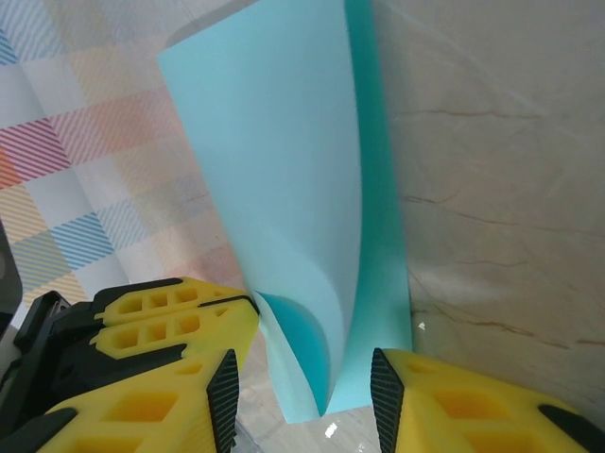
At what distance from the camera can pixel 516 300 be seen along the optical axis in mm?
65

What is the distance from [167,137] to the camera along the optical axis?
0.17 meters

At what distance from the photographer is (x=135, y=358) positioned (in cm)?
13.6

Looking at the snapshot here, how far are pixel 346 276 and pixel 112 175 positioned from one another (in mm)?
301

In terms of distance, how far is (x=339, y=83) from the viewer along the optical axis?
7.6 cm

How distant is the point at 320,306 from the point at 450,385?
5.7cm

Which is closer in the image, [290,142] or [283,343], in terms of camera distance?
[290,142]

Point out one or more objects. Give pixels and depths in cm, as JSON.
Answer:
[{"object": "paper", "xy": [284, 170], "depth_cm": 10.5}]

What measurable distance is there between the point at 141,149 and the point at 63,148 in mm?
470

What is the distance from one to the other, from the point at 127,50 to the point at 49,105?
1.354ft

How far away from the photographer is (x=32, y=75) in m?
0.49

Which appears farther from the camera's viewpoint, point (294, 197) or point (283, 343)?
point (283, 343)

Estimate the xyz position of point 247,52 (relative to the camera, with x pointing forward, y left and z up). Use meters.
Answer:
(0.095, 0.013, 0.045)

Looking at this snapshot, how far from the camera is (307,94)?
0.09m

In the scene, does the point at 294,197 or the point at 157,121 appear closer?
the point at 294,197

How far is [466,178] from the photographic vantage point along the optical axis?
6.3 centimetres

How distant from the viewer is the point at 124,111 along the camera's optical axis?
0.21 m

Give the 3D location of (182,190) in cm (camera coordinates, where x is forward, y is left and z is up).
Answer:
(18.9, 5.9, 1.9)
